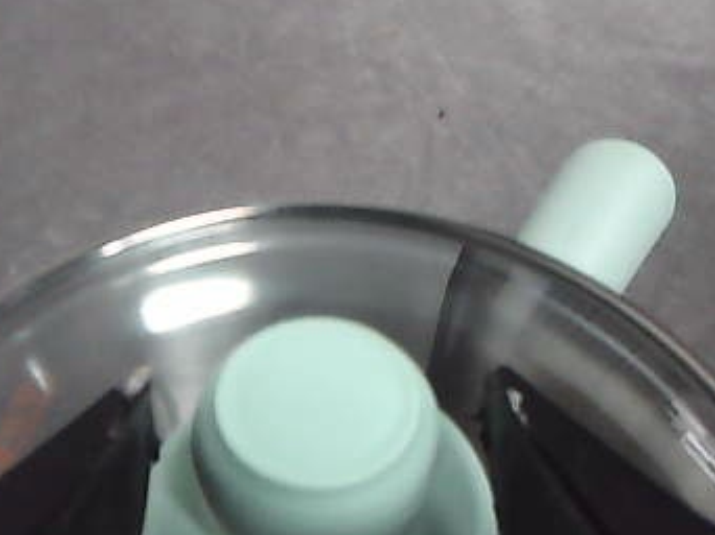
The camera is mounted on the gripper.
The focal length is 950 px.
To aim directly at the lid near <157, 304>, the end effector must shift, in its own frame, down.
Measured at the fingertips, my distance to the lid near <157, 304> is 8.4 cm.
